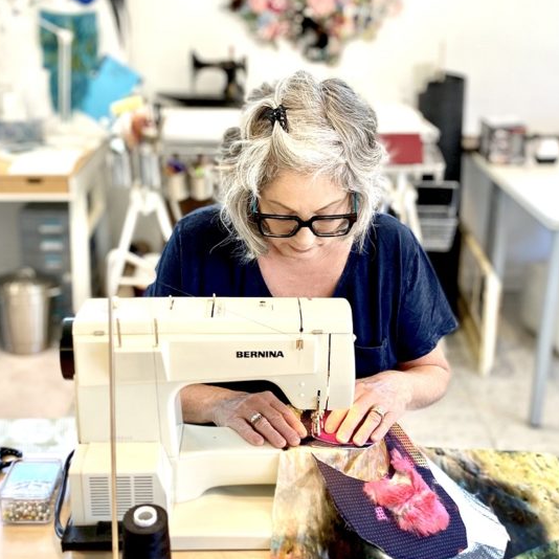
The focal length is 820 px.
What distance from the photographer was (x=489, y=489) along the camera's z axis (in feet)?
3.98

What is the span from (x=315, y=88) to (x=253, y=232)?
0.26 m

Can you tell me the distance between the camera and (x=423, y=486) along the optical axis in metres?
1.20

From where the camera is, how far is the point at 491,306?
10.2 feet

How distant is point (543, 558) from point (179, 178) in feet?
7.58

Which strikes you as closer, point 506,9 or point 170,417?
point 170,417

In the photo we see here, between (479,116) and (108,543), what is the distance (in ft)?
10.0

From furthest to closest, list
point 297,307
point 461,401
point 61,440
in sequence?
point 461,401
point 61,440
point 297,307

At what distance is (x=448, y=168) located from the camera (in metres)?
3.53

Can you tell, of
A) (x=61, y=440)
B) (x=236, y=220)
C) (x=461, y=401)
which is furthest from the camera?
(x=461, y=401)

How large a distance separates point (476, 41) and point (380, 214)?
2247 mm

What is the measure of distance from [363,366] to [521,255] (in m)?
2.65

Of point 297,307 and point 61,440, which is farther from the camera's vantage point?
point 61,440

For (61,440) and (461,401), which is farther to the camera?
(461,401)

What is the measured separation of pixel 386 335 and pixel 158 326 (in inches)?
23.5

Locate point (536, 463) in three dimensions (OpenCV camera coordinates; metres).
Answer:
(0.40, 0.29, 1.28)

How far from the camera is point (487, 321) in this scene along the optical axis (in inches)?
124

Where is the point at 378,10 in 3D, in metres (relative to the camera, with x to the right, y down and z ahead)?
(0.42, -1.14, 3.51)

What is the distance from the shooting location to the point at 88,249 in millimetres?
3310

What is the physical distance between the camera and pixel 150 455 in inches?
44.3

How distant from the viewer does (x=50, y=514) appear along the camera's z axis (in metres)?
1.17

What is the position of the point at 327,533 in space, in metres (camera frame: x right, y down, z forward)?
(0.06, 0.34, 1.11)

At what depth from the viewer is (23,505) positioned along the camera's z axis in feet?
3.81
